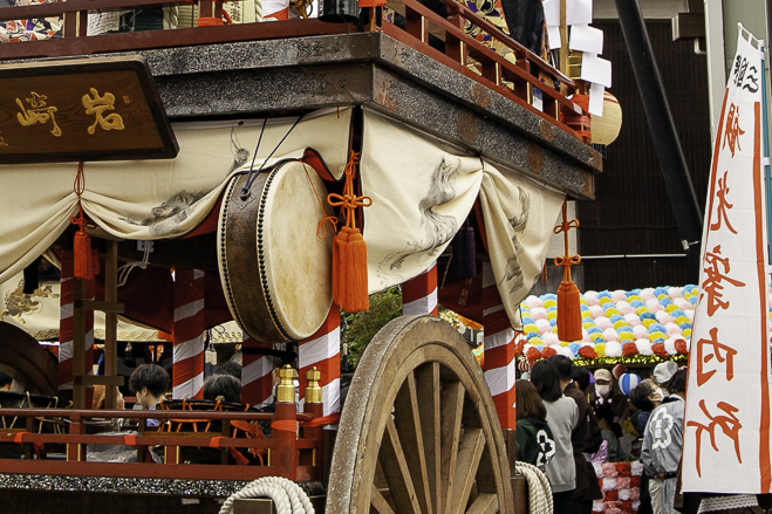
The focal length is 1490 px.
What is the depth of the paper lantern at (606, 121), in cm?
746.5
